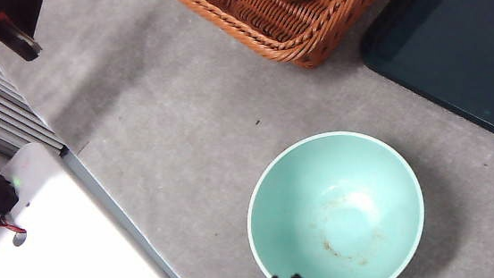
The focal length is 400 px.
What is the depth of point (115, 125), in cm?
44.2
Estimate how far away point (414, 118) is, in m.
0.33
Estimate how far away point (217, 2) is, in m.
0.42
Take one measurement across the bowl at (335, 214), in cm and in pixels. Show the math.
Physical size ≈ 11.4 cm
Opposite edges: (251, 195), (420, 238)
Apparent size = √((420 - 251)² + (238 - 195)²) = 174 px
